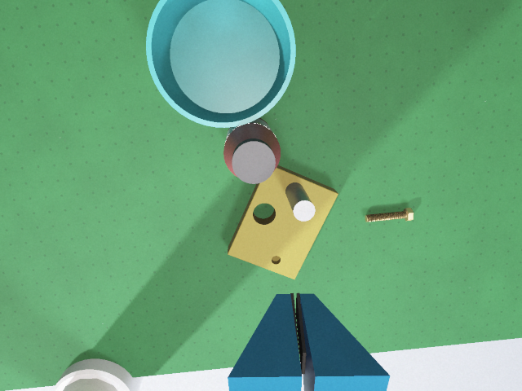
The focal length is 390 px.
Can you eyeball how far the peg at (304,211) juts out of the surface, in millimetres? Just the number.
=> 59
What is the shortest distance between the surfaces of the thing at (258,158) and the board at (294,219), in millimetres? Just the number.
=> 5
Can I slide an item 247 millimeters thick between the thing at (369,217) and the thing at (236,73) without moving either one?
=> Nope
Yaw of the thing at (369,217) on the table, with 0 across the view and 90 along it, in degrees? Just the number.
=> 5
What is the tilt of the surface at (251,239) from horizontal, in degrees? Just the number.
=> 0
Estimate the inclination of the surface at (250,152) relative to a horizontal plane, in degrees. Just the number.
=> 0
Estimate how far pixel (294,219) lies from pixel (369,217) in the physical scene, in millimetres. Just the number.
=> 79
